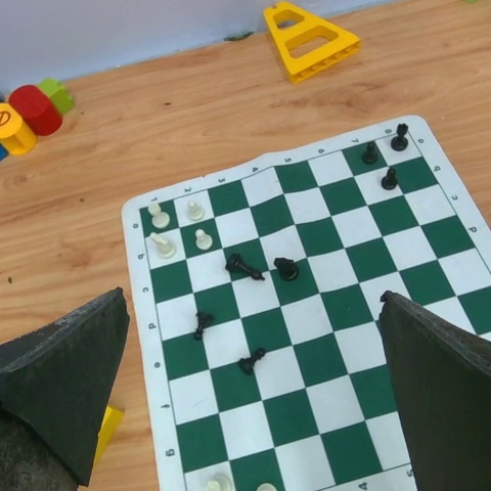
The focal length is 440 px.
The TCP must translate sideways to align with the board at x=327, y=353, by 6.0 centimetres right.
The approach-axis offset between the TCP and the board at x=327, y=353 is 8.5 centimetres.
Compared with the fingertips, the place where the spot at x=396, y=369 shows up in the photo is lower.
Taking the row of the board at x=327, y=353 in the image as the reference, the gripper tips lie above it.
